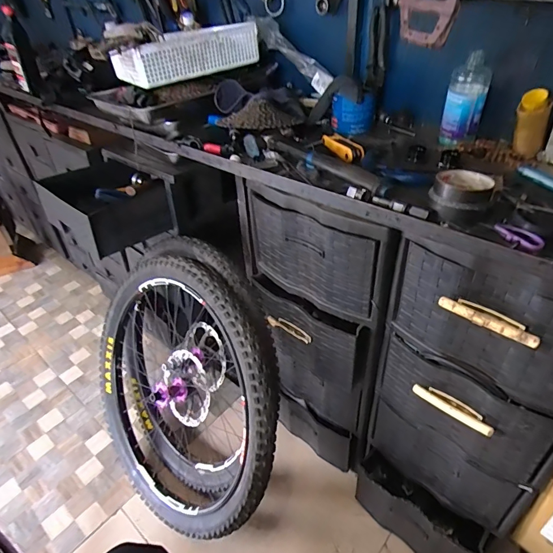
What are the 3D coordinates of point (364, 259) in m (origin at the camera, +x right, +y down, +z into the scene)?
(0.155, -0.030, 0.705)

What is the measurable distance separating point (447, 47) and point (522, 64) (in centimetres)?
14.9

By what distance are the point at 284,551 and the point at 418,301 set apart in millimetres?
747

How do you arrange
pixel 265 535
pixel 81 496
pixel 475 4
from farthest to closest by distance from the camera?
pixel 81 496 > pixel 265 535 > pixel 475 4

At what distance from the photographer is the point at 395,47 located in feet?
2.896

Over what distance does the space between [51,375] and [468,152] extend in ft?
4.985

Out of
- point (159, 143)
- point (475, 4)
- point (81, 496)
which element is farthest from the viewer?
point (81, 496)

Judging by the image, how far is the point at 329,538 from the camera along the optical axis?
1029 mm

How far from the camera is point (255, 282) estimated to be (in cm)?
94.9

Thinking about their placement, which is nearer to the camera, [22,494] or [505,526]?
[505,526]

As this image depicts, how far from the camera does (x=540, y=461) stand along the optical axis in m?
0.668

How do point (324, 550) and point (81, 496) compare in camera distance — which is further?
point (81, 496)

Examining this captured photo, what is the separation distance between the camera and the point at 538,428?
2.083 feet

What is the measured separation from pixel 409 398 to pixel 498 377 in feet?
0.658

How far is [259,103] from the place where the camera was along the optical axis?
2.851ft

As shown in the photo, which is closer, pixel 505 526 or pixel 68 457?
pixel 505 526

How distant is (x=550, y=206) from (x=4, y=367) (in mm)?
1748

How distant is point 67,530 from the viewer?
1070 mm

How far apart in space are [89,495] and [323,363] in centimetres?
80.2

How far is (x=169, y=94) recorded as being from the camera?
93.6 cm

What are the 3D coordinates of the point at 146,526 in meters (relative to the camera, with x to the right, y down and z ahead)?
(-0.340, 0.653, 1.054)

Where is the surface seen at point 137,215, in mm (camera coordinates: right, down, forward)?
(-352, -154, 1022)

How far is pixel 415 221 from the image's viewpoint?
0.582 m
